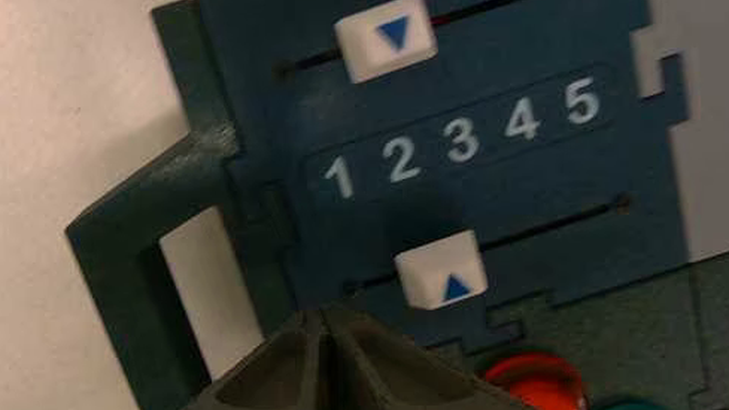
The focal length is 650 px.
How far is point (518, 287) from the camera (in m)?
0.162
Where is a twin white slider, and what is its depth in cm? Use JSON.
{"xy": [385, 36], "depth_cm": 13.0}
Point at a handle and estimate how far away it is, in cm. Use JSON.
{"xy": [130, 260], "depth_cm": 15.5}
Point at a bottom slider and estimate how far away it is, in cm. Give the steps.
Position in the image: (440, 270)
Endpoints: (401, 287), (482, 259)
Size in pixels = √((482 − 401)² + (287 − 259)²) = 86 px
True size ≈ 1.9 cm
Distance from the camera = focal length × true size / size in pixels = 650 × 1.9 / 86 = 14.4 cm
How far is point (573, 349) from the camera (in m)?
0.167
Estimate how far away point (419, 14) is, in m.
0.131
